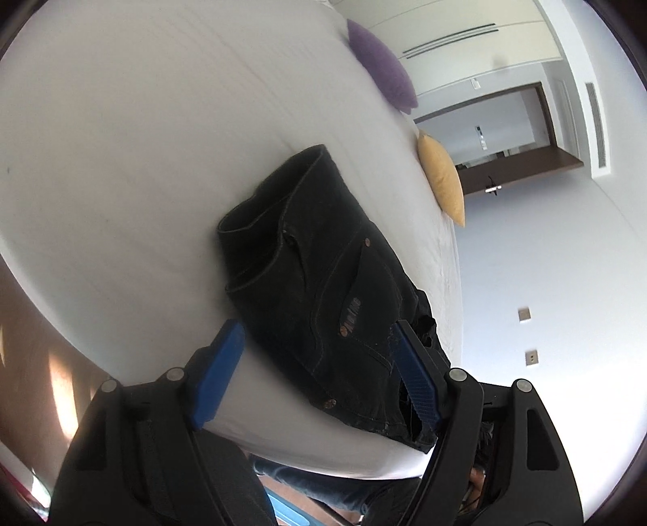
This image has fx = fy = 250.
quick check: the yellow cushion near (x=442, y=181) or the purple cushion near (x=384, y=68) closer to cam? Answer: Going with the purple cushion.
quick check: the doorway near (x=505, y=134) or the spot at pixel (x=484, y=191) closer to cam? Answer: Going with the spot at pixel (x=484, y=191).
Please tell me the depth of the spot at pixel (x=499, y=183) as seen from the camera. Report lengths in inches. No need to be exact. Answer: It's about 75 inches away.
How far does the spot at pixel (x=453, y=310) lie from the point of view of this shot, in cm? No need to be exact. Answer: That's 67 centimetres.
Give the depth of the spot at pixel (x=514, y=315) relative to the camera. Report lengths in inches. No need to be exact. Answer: The camera is 50 inches from the spot at pixel (x=514, y=315).
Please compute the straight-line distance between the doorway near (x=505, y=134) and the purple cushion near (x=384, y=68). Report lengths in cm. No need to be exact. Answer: The distance is about 379 centimetres.
